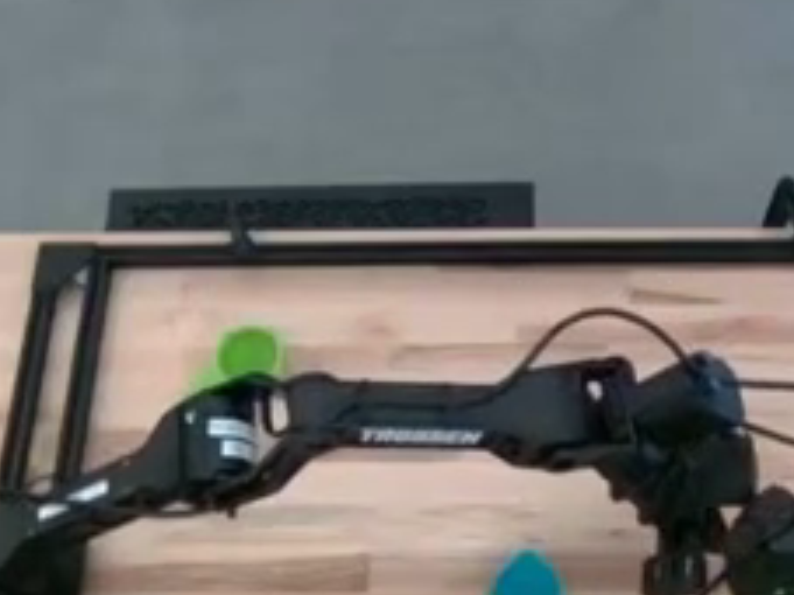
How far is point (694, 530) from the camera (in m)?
0.925
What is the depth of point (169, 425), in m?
0.822
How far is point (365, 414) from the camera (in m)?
0.784
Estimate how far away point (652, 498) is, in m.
0.917
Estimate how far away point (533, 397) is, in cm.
82.9
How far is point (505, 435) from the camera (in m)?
0.813
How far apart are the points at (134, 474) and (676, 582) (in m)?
0.429
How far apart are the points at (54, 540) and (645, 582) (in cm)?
47.2
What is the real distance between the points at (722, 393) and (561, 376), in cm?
12.6
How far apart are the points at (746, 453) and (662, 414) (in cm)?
9.5
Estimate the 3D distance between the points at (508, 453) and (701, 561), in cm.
19.0
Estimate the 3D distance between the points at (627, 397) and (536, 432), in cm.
8.8
